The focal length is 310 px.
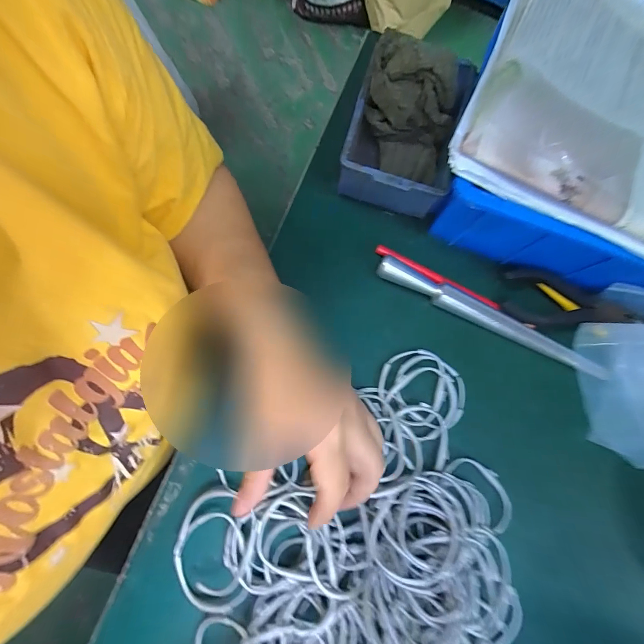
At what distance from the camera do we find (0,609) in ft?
0.505

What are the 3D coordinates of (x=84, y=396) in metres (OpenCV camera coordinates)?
(-0.136, 0.043, 0.180)

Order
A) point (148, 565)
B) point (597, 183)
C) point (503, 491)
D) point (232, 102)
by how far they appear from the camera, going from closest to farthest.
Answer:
point (597, 183)
point (148, 565)
point (503, 491)
point (232, 102)

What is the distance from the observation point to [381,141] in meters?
0.297

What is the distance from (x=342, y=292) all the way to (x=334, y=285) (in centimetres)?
1.0

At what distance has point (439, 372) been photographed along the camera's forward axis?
0.919 feet

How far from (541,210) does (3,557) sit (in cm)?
38.2

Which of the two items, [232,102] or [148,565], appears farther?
[232,102]

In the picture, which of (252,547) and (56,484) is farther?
(252,547)

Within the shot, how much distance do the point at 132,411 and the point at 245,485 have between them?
87 millimetres

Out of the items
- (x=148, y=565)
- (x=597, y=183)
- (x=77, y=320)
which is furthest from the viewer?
(x=148, y=565)

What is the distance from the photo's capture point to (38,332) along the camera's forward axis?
15.0cm

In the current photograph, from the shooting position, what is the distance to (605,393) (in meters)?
0.290

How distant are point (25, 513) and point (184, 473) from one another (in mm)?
105

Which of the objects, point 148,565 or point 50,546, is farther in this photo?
point 148,565

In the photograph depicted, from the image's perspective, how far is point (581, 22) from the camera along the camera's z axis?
234mm

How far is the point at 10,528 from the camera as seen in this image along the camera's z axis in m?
0.159

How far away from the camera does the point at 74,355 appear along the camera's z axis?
16.8cm

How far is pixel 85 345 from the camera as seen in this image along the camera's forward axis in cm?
16.9

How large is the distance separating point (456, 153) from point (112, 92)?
0.210 m

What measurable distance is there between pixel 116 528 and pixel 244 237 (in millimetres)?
335

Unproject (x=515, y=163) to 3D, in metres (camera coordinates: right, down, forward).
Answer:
(0.136, -0.112, 0.220)

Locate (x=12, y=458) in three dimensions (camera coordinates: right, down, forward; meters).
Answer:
(-0.152, 0.067, 0.154)
